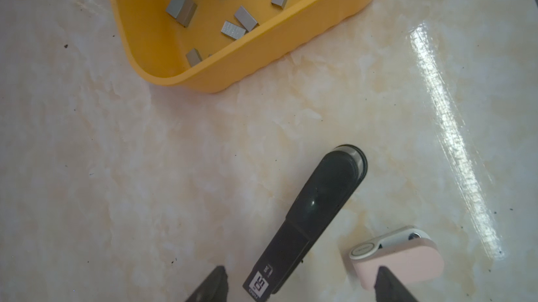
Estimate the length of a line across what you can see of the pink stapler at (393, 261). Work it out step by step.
True span ≈ 6.2 cm
Edges: (356, 275), (436, 246)
Span in pixels = √((436 - 356)² + (275 - 246)²) = 85 px
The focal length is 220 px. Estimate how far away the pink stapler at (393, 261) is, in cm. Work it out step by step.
Depth = focal length × true span / span in pixels = 220 × 6.2 / 85 = 16.0 cm
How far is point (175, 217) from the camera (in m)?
0.248
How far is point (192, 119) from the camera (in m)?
0.247
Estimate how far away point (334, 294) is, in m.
0.203
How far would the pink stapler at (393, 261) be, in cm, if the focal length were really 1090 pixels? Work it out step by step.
Depth = focal length × true span / span in pixels = 1090 × 6.2 / 85 = 79.5 cm
